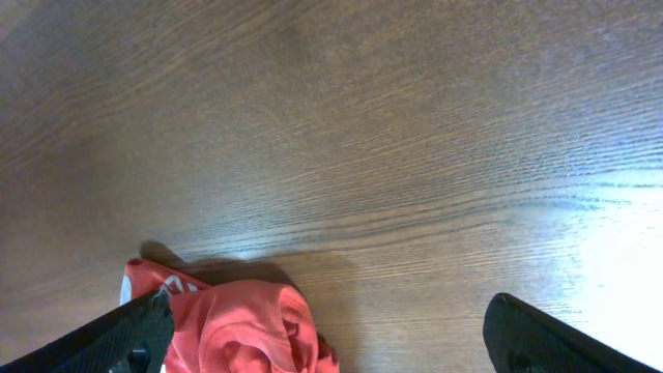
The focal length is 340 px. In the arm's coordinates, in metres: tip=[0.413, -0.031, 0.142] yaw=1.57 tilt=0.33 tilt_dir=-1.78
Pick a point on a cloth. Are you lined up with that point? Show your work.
Cloth: pixel (244, 327)
Going straight down, the gripper lands at: (401, 162)
Error right in the image ~ -0.107 m
Error up in the image ~ -0.137 m
Image right, in the arm's axes = (cos(yaw), sin(yaw)) = (cos(1.57), sin(1.57)) = (0.001, 1.000)
Image up, in the arm's axes = (-sin(yaw), cos(yaw)) = (-1.000, 0.001)
Move = error right * image right + error up * image up = -0.107 * (0.001, 1.000) + (-0.137) * (-1.000, 0.001) = (0.137, -0.107) m
New position = tip + move = (0.413, -0.031) + (0.137, -0.107) = (0.550, -0.138) m
Length of the move = sqrt(0.137**2 + (-0.107)**2) = 0.174 m
Lined up (within 0.02 m)? 0.174 >= 0.02, so no
